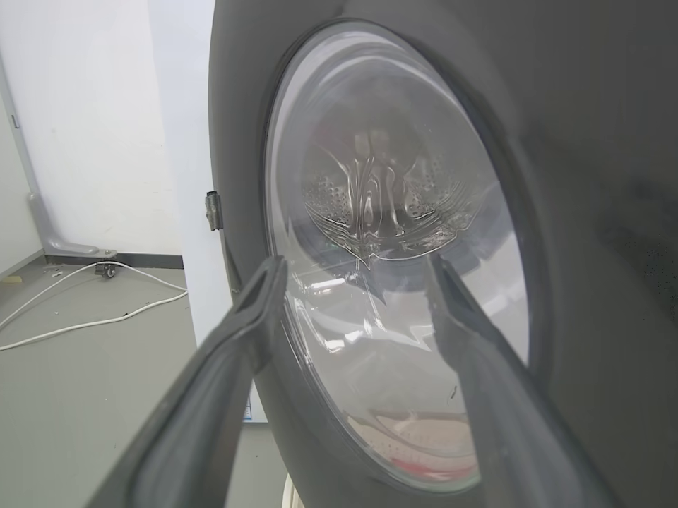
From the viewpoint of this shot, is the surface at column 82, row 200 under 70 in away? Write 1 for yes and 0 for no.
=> 1
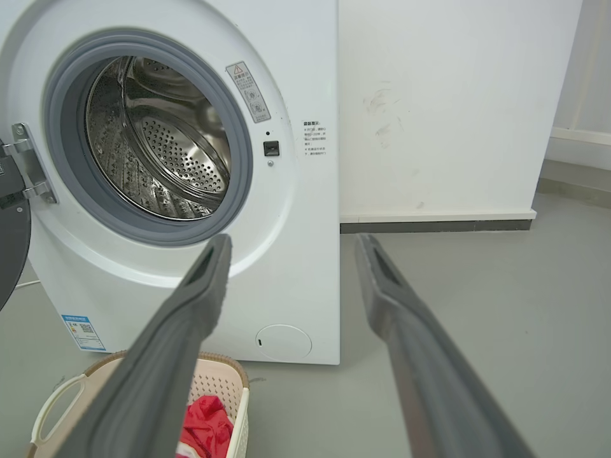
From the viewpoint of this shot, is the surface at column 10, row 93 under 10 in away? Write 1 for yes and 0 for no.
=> 0
